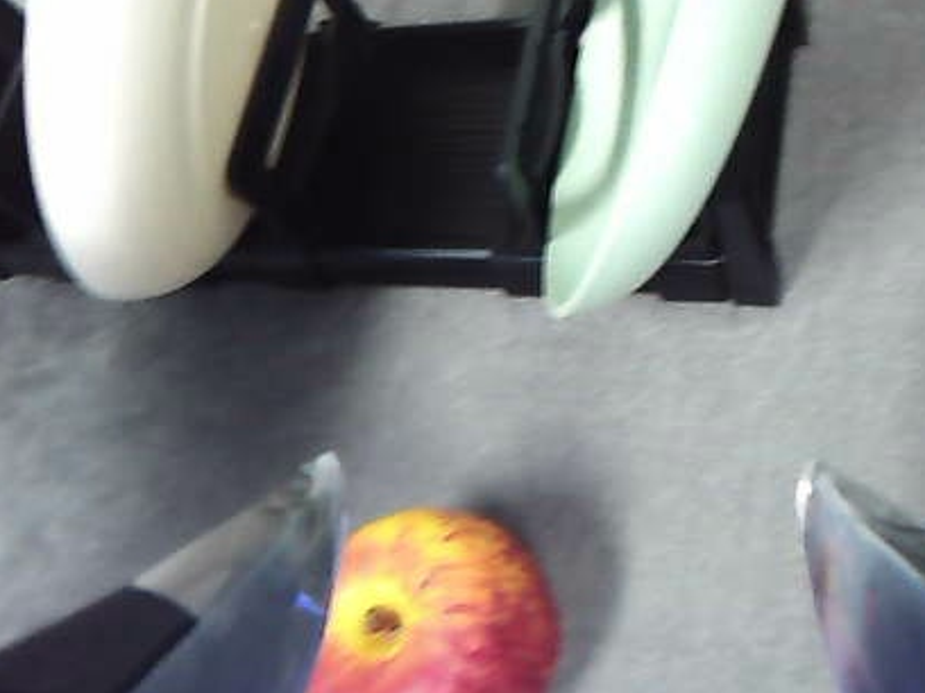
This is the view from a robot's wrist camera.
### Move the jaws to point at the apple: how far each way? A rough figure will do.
4 cm left, 11 cm down.

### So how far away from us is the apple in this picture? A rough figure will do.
27 cm.

